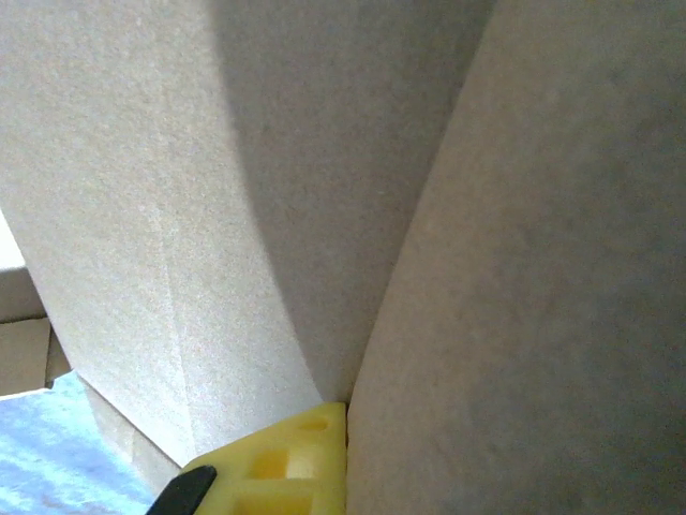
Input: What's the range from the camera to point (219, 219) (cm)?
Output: 8.6
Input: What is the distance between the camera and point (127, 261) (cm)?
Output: 11.6
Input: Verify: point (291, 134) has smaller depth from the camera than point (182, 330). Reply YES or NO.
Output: YES.
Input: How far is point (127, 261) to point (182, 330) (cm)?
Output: 2.5
